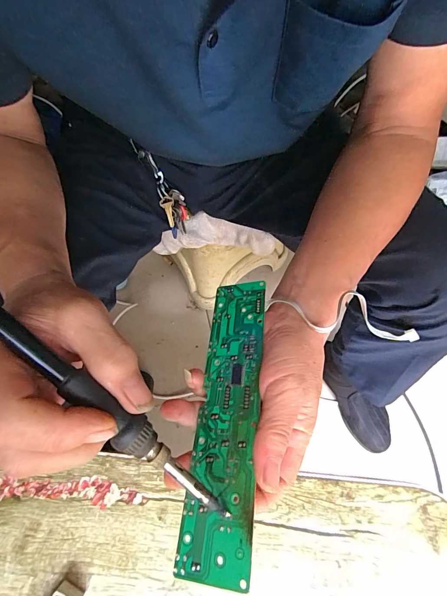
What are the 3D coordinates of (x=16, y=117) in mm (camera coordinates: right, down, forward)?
(-201, -175, 308)

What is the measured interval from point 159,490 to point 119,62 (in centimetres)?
36.0

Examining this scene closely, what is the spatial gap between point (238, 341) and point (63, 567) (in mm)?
222

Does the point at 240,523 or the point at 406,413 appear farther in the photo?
the point at 406,413

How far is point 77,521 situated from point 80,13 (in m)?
0.39

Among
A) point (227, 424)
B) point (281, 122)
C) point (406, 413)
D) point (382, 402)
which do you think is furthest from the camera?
point (406, 413)

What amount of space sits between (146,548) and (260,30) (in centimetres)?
42.1

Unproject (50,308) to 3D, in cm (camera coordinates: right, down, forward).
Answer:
(-9.6, 0.6, 17.7)

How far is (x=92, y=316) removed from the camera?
17.7cm

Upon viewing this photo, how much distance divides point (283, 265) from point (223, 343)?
0.65m

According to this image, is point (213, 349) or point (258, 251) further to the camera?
point (258, 251)

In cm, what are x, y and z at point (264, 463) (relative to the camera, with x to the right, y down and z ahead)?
(2.5, 10.1, 19.5)

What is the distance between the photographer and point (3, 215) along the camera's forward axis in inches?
10.31

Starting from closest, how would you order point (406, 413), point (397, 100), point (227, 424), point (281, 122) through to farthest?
point (227, 424)
point (397, 100)
point (281, 122)
point (406, 413)

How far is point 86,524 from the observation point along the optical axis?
258 mm

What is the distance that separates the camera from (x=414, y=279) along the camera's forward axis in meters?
0.32

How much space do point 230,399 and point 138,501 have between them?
0.13 metres

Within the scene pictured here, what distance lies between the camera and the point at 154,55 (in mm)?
256

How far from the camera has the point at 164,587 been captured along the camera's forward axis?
243 millimetres

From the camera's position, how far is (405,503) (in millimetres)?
267

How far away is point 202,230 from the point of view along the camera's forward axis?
0.59 meters

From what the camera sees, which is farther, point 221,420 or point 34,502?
point 34,502

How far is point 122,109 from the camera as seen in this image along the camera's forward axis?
0.31 metres
